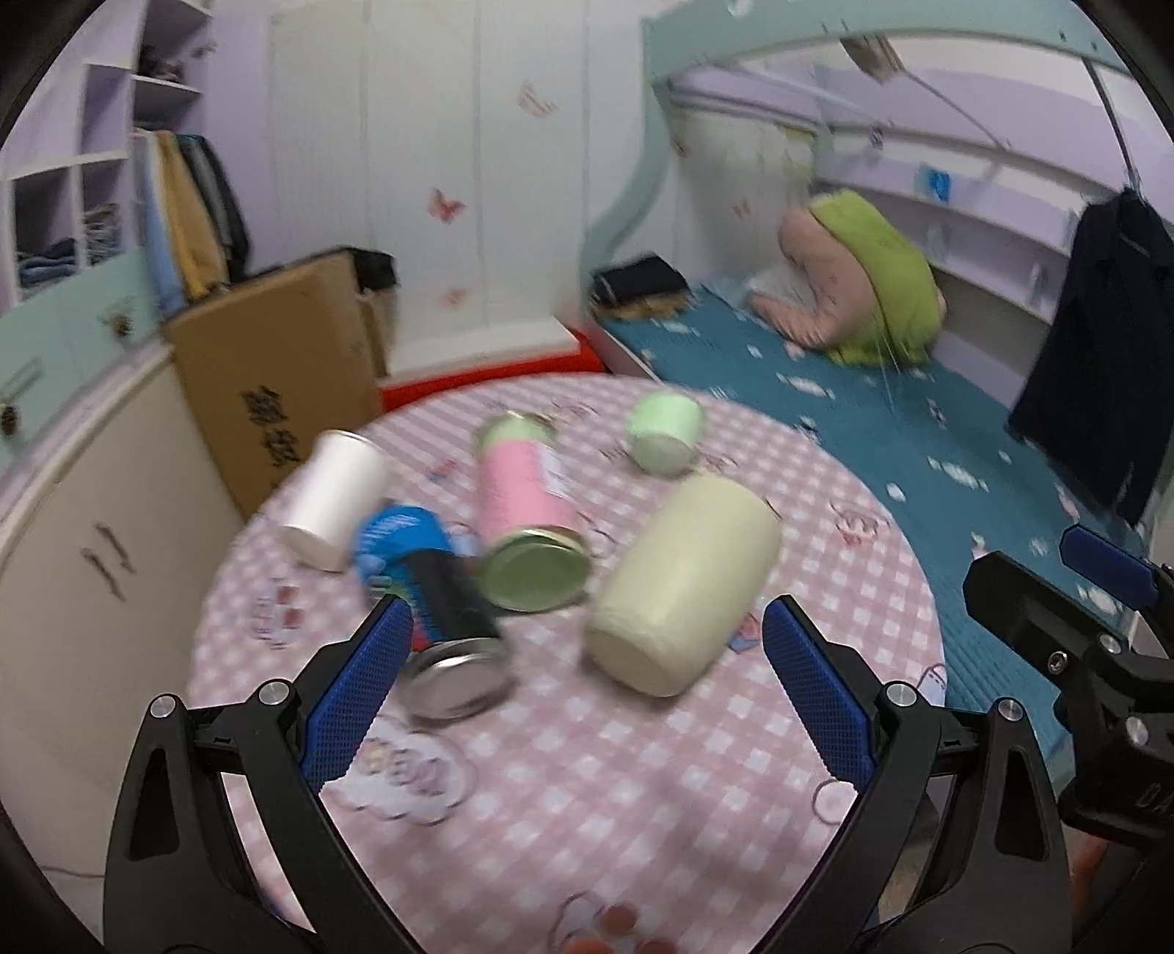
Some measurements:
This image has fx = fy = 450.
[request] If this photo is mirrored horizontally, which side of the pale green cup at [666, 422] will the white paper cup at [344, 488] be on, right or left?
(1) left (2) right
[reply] 2
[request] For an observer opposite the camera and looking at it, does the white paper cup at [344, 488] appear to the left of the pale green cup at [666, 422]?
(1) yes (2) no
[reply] 2
